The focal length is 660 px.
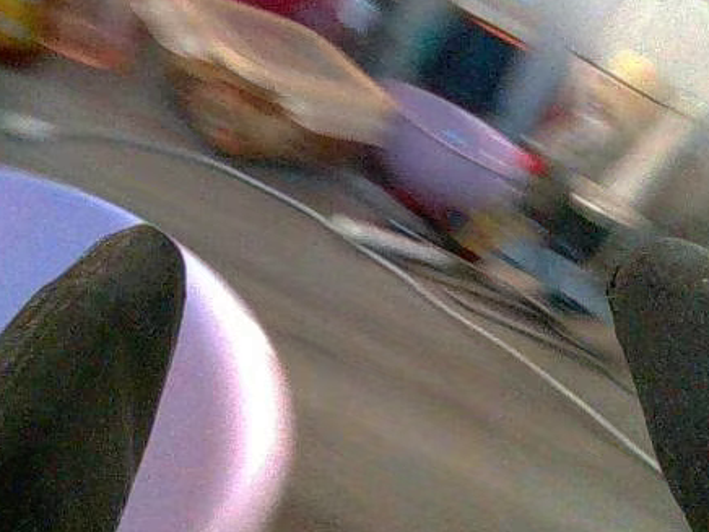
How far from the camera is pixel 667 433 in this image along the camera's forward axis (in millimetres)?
86

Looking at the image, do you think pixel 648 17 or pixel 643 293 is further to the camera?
pixel 648 17

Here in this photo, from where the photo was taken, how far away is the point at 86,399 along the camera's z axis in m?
0.068

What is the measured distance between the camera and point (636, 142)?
622mm

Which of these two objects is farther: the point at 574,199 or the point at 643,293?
the point at 574,199

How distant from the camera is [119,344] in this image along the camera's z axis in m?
0.074

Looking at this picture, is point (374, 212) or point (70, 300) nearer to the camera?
point (70, 300)

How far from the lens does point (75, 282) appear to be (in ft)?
0.252

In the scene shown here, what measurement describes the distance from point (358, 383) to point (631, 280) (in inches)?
8.45

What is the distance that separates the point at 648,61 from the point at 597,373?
417 millimetres

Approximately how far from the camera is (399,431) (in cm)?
28.5

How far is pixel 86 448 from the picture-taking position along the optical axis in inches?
2.70

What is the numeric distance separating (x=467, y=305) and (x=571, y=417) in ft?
0.293

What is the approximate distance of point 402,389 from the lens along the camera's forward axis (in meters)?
0.311

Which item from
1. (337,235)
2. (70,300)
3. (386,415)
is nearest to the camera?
(70,300)

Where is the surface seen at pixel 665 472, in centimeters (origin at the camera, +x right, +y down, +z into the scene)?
(4.0, 2.6, 8.6)

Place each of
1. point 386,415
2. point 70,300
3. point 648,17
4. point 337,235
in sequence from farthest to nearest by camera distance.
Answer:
point 648,17 > point 337,235 > point 386,415 > point 70,300

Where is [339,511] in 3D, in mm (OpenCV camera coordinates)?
(-5, 84, 232)

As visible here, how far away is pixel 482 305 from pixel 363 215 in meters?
0.095

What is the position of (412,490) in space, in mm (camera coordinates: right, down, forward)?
(22, 86, 259)

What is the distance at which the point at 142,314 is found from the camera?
0.266ft

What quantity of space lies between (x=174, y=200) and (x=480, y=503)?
216 mm
